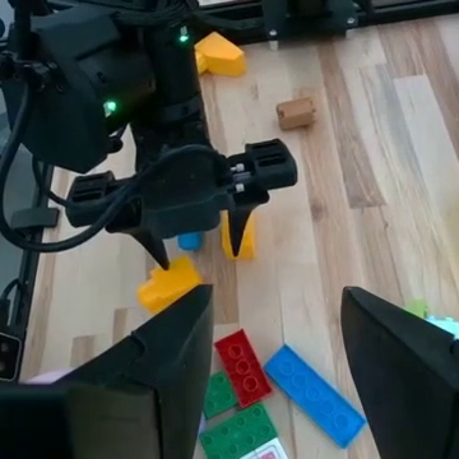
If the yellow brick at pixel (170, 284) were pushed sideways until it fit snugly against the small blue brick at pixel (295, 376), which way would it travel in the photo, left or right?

right

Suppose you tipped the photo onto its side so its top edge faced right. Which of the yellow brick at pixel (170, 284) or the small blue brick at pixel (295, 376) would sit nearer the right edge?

the yellow brick

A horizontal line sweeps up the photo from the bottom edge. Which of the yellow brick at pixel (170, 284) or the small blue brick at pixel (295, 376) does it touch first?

the small blue brick

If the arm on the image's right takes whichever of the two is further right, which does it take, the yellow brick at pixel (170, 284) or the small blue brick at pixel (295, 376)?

the small blue brick

